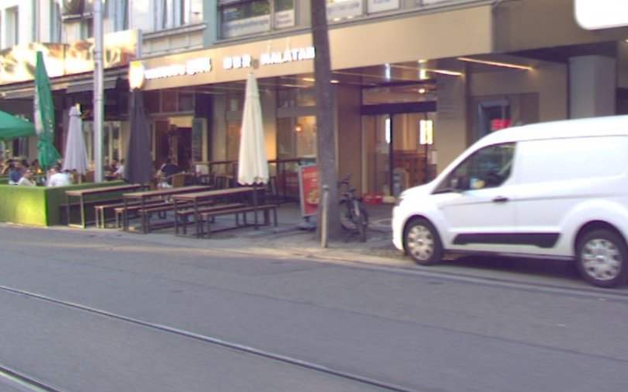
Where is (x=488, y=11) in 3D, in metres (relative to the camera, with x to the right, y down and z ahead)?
(2.85, -2.93, 12.25)

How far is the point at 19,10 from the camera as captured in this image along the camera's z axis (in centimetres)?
3159

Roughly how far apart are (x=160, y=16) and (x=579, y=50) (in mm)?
15241

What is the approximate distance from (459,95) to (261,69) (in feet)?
14.1

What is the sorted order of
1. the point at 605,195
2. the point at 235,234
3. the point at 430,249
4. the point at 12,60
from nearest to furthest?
the point at 605,195 → the point at 430,249 → the point at 235,234 → the point at 12,60

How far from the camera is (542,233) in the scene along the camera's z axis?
8.67 m

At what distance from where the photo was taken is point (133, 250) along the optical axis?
12918 millimetres

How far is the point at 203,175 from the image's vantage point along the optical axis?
21932 millimetres

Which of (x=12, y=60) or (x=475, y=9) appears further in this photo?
(x=12, y=60)

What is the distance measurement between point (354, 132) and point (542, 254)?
10708 mm

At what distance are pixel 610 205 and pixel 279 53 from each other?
31.7 feet

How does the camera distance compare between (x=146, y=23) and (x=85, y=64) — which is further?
(x=146, y=23)

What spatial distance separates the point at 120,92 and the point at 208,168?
4610mm

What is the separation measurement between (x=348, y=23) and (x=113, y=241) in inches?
285

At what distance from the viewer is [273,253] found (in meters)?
12.1

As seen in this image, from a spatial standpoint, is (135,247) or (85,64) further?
(85,64)

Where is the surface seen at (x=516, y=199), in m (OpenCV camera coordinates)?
(2.38, 0.05, 8.92)

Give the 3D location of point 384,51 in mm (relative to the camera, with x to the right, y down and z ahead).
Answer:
(1298, -2576, 14053)

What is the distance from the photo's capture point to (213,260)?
37.1ft

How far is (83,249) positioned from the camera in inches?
534

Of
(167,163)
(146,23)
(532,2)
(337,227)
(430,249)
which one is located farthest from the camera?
(146,23)

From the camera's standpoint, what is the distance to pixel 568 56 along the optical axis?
13804mm

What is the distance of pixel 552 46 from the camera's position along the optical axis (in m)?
11.5
